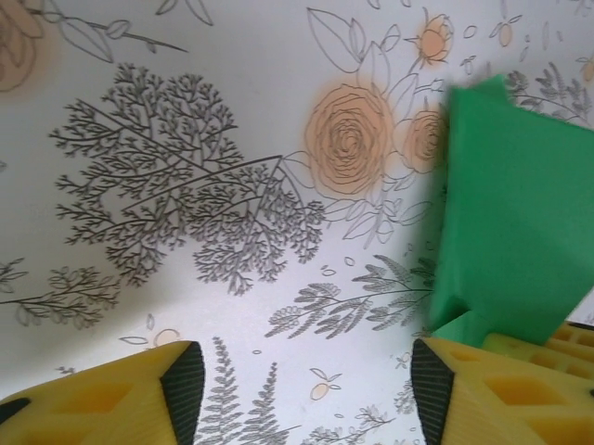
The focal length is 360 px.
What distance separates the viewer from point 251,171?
11.4 centimetres

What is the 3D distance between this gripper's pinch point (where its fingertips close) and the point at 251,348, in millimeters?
42

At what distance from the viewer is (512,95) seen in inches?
6.94

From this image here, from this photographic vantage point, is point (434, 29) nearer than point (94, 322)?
No

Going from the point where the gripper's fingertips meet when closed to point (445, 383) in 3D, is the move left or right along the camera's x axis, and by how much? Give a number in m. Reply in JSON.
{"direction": "right", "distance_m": 0.028}

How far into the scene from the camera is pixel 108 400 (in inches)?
2.82

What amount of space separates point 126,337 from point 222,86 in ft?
0.256

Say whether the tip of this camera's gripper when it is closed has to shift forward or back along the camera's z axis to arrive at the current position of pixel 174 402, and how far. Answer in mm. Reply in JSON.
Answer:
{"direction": "back", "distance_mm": 19}

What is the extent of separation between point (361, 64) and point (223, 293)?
0.092 meters

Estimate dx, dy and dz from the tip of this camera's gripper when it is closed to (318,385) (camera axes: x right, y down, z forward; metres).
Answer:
(0.006, 0.034, 0.058)

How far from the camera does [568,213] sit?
0.132 m

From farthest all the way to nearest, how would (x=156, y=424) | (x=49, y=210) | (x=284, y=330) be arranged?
(x=284, y=330)
(x=49, y=210)
(x=156, y=424)

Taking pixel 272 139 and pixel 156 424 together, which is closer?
pixel 156 424

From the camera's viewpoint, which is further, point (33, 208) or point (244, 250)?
point (244, 250)

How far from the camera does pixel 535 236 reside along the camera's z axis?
13.9 cm

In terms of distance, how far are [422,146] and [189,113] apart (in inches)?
3.81

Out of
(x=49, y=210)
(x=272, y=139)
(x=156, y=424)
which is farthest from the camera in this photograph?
(x=272, y=139)

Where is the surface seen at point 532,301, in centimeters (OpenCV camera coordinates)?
(9.8, 3.3, 15.2)

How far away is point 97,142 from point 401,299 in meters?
0.137

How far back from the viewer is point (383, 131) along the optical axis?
13.8 cm

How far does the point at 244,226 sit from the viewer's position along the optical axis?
4.60 inches

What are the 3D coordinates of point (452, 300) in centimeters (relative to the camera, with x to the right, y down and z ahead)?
(7.2, 3.7, 16.9)

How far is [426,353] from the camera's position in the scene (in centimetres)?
8.3

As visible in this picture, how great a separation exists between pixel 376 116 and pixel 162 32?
0.253 ft

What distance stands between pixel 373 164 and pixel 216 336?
0.085m

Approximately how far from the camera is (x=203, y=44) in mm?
98

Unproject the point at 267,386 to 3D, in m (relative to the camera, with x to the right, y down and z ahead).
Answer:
(-0.012, 0.062, 0.137)
